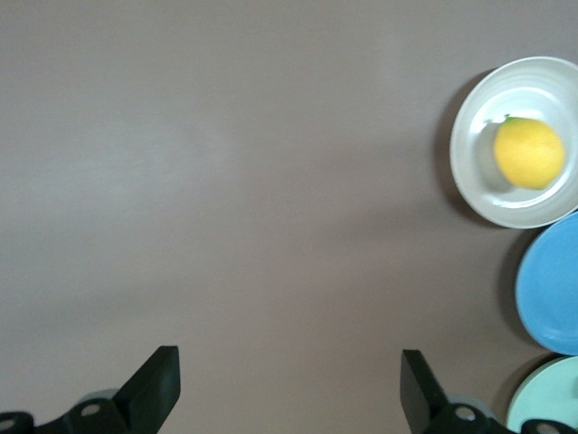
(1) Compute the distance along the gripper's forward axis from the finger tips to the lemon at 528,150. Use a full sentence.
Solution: The forward offset of the lemon at 528,150 from the gripper's fingertips along the tool axis is 0.253 m.
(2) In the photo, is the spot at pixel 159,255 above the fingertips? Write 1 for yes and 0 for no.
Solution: 1.
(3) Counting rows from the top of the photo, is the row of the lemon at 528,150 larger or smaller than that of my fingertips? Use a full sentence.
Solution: The row number is smaller for the lemon at 528,150.
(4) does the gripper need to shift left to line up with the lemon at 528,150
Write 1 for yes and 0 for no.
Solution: 0
